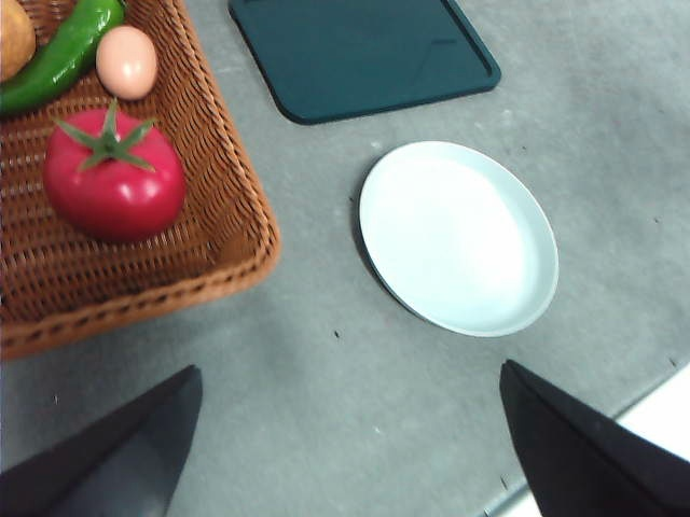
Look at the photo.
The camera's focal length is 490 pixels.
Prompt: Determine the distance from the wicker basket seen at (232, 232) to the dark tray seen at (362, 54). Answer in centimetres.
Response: 26.9 centimeters

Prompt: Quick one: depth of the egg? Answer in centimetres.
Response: 35.7 centimeters

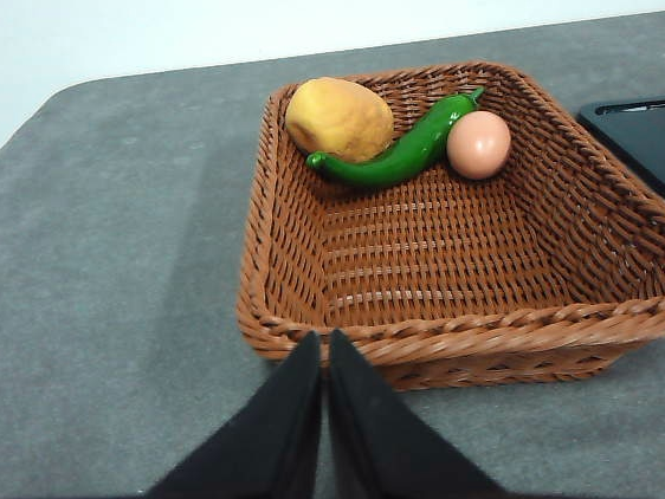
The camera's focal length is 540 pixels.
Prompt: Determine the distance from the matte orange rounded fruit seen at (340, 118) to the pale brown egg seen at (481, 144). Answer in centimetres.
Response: 9.6 centimeters

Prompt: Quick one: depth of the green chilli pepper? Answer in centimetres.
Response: 37.9 centimeters

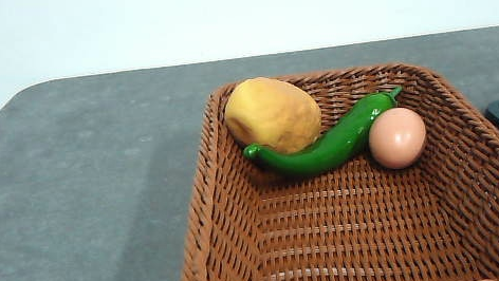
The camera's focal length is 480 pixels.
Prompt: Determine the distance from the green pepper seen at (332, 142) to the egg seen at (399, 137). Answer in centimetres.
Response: 5.1 centimeters

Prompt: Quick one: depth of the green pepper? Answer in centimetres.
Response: 38.1 centimeters

